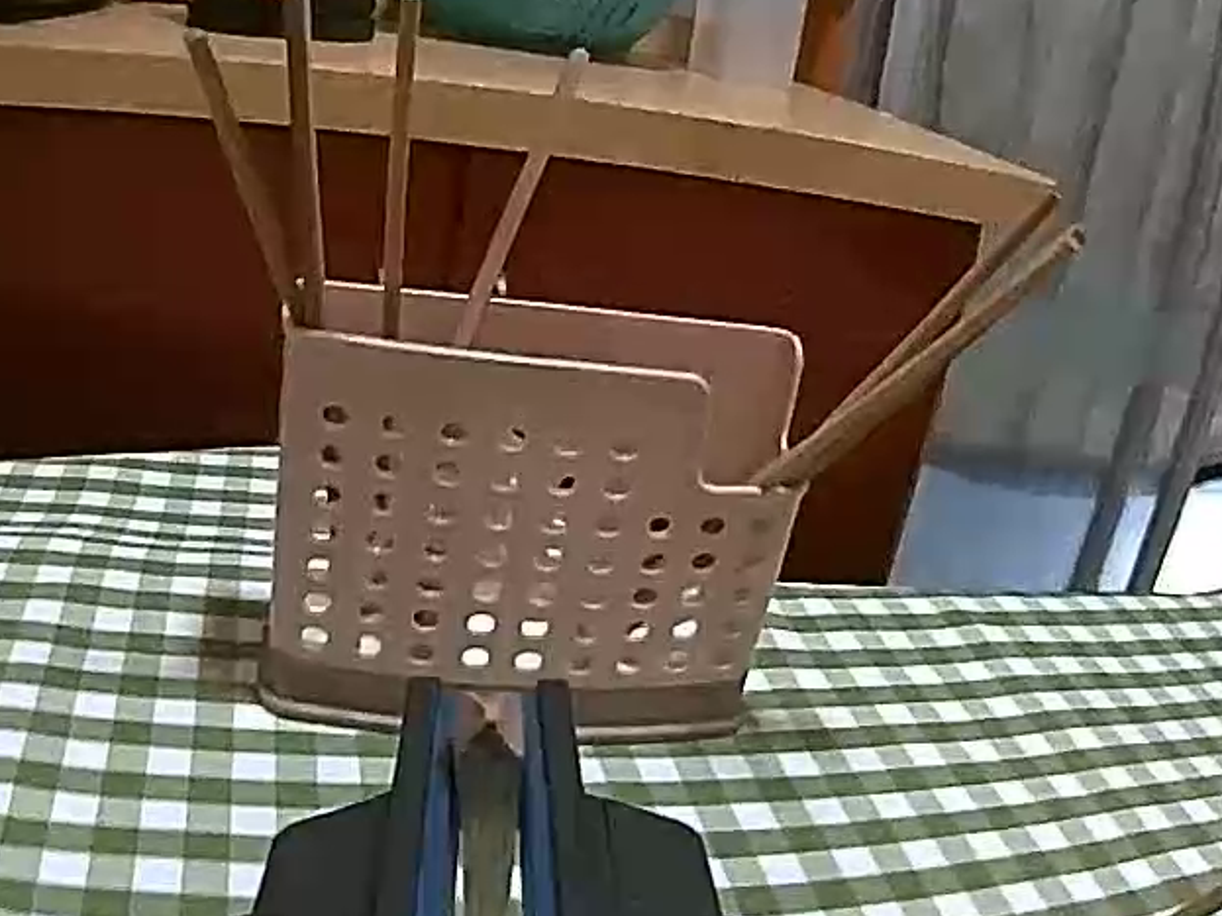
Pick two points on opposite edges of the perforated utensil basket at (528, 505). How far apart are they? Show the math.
Actual size ≈ 17.6 cm
Edge pixels: (279, 496), (786, 533)
Size in pixels = √((786 - 279)² + (533 - 496)²) = 508 px
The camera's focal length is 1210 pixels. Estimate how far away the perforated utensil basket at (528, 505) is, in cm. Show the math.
Distance from the camera = focal length · actual size / size in pixels = 1210 · 17.6 / 508 = 41.9 cm
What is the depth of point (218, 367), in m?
0.773
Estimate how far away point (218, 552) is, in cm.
52.9
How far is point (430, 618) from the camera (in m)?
0.414
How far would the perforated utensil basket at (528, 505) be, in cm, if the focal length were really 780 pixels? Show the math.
Distance from the camera = focal length · actual size / size in pixels = 780 · 17.6 / 508 = 27.0 cm
